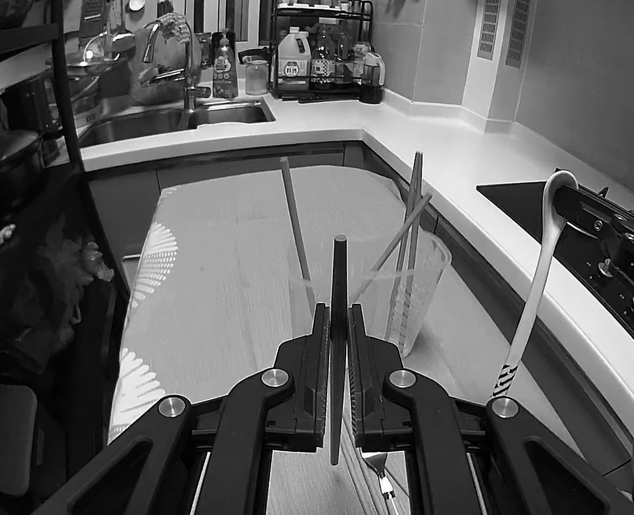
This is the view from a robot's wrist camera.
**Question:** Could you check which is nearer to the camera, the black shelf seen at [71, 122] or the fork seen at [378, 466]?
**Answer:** The fork.

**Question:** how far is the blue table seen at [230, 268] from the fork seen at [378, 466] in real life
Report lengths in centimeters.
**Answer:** About 34.1 cm.

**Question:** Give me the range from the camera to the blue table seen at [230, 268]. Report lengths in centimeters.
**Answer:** About 48.9 cm.

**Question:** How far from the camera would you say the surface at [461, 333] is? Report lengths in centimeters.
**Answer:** About 40.4 cm.

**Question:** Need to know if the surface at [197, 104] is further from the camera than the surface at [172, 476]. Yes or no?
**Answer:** Yes.

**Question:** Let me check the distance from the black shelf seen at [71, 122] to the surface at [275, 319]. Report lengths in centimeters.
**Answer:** About 71.4 cm.

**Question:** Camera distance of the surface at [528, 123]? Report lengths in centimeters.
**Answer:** About 88.6 cm.

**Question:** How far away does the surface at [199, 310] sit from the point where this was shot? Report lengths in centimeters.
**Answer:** About 42.4 cm.

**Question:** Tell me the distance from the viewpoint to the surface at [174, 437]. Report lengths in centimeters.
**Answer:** About 5.7 cm.

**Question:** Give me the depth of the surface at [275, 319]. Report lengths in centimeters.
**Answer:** About 42.0 cm.

